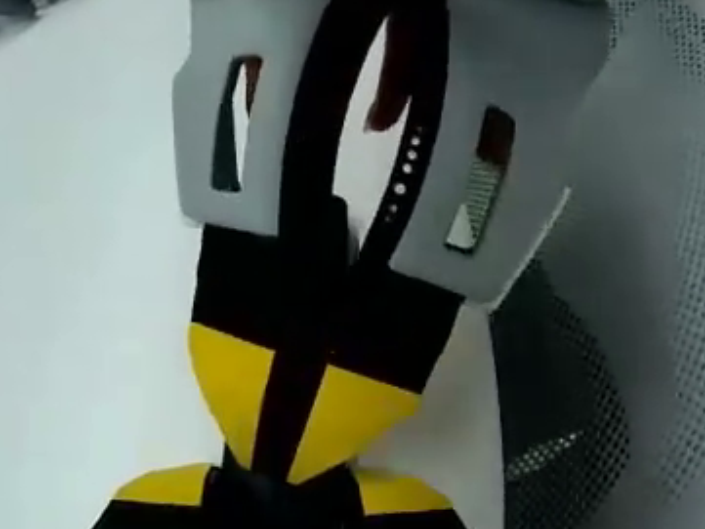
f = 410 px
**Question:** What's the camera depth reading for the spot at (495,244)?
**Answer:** 7.7 centimeters

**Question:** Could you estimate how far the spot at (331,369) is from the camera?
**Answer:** 8.7 centimeters

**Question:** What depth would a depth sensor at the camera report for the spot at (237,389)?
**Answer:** 9.2 centimeters

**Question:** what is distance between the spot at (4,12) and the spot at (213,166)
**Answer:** 51.2 centimeters

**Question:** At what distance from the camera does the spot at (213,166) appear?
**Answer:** 8.0 centimeters

